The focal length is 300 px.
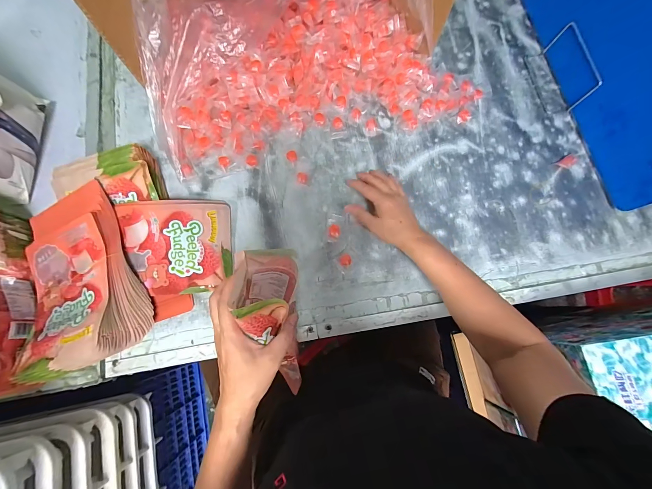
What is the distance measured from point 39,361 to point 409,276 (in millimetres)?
574

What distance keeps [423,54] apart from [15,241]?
805mm

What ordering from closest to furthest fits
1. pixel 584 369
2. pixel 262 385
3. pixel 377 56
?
pixel 262 385, pixel 584 369, pixel 377 56

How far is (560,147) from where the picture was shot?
60.1 cm

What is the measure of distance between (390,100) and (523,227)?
14.06 inches

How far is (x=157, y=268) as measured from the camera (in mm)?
503

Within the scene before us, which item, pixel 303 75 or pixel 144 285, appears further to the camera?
pixel 303 75

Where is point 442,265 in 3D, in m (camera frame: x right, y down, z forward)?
(0.178, 0.032, 0.455)

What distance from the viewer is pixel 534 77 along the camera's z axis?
2.081 ft

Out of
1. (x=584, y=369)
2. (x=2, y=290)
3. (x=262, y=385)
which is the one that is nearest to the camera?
(x=262, y=385)

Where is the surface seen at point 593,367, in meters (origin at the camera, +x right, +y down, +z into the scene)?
(0.347, 0.159, 0.385)

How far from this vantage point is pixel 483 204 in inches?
22.46

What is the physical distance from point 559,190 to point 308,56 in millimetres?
551

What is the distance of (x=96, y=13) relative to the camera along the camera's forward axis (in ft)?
1.354

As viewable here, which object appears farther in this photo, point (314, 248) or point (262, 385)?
point (314, 248)

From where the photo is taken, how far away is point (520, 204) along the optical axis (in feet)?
1.862

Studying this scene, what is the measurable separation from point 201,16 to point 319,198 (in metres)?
0.341

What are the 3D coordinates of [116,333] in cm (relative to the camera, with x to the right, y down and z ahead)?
(-30.8, 13.0, 43.6)

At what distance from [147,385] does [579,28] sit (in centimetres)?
128.1

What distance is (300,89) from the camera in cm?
57.1

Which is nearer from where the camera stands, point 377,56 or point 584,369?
point 584,369

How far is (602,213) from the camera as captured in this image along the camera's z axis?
22.33 inches

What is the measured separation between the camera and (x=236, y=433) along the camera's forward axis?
33.0cm
